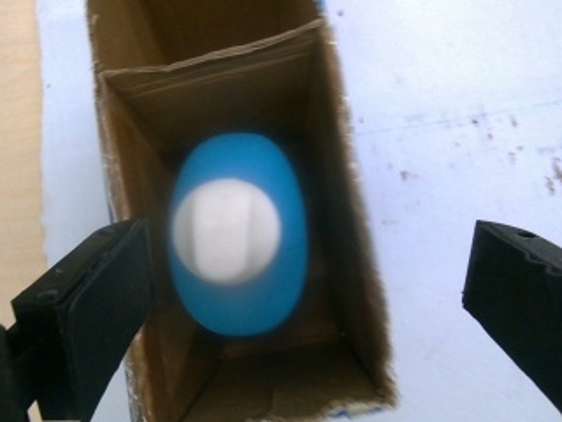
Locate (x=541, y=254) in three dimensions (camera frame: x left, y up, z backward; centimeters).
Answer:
(-5.1, -0.8, -7.6)

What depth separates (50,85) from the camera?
337 mm

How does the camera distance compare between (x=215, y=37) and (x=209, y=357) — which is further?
(x=215, y=37)

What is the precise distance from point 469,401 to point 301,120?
9.65 inches

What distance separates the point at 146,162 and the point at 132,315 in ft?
0.39

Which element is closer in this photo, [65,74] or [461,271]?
[461,271]

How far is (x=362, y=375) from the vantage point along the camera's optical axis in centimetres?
18.3

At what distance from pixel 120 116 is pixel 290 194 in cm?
8.5

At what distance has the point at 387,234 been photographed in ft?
1.01

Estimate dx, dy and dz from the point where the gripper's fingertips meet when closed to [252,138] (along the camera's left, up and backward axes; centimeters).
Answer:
(1.8, 3.8, -4.4)

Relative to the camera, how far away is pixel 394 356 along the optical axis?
0.30 metres

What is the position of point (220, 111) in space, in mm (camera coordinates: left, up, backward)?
(33, 54, -208)

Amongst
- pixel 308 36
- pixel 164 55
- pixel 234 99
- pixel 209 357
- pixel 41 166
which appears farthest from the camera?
pixel 41 166

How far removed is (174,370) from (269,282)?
0.276 ft

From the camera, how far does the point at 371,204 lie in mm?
313

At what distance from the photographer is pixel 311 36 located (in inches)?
6.32

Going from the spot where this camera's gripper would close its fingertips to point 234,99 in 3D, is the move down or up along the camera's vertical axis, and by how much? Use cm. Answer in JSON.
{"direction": "up", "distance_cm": 6.6}

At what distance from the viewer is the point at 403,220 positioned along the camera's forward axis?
0.31 m

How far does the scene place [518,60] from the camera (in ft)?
1.08

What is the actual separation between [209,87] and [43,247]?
0.25 meters

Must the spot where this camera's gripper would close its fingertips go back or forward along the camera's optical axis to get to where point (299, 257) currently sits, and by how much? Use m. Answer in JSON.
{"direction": "forward", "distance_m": 0.027}

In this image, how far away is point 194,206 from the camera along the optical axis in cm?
10.7

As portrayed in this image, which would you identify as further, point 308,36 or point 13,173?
point 13,173

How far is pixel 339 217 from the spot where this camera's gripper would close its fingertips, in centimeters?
7.9

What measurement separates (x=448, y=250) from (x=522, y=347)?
0.24 metres

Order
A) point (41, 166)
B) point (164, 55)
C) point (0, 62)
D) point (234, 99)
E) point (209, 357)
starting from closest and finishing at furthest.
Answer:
point (234, 99) < point (209, 357) < point (164, 55) < point (41, 166) < point (0, 62)

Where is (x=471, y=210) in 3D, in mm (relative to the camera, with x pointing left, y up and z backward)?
(-153, 1, -311)
